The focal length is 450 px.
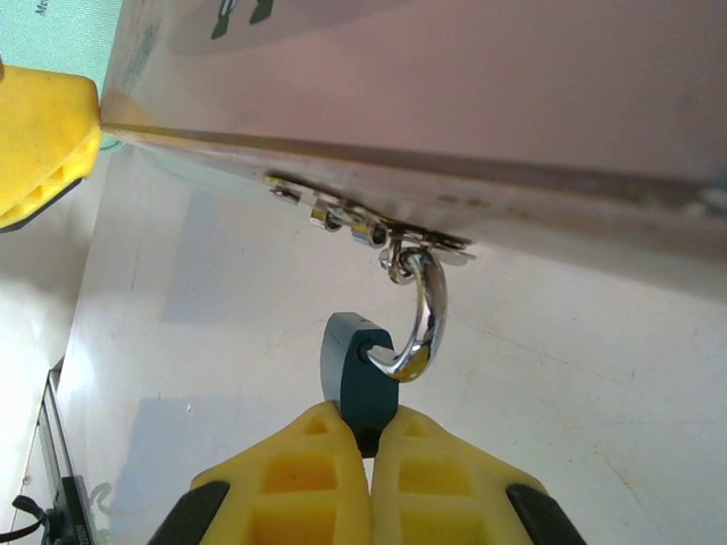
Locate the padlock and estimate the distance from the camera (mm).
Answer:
(358,380), 89 mm

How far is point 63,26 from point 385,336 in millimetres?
435

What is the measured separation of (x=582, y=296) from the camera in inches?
4.12

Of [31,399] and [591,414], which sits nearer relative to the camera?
[591,414]

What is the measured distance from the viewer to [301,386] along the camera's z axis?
180 millimetres

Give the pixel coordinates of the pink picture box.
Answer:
(454,91)

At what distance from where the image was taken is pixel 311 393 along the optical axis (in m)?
0.174

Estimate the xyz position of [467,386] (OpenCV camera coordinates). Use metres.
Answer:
(0.029, 0.032, 0.124)

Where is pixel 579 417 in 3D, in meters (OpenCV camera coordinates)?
(0.050, 0.033, 0.101)

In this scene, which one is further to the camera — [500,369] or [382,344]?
[500,369]

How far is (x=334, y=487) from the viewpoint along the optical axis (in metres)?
0.070

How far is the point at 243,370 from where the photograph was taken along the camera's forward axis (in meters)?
0.216

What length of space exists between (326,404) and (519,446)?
5.2 centimetres

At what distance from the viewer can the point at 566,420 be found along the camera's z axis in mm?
103

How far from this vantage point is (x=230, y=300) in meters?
0.237

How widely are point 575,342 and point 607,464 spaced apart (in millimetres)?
27

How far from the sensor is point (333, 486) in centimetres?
7.1

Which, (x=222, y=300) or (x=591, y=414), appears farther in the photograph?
(x=222, y=300)

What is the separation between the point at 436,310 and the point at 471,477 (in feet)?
0.088
